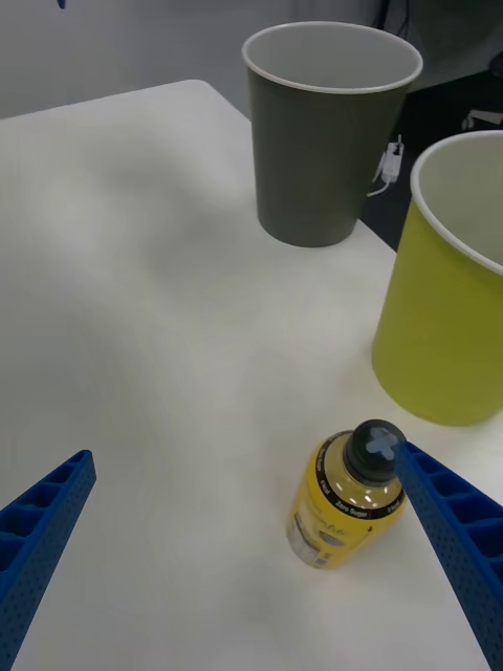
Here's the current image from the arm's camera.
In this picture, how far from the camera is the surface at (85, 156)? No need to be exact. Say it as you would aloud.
Seventy-six centimetres.
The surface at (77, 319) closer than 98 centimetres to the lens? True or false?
True.
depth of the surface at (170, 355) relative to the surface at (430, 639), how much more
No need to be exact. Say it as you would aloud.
Seventeen centimetres.
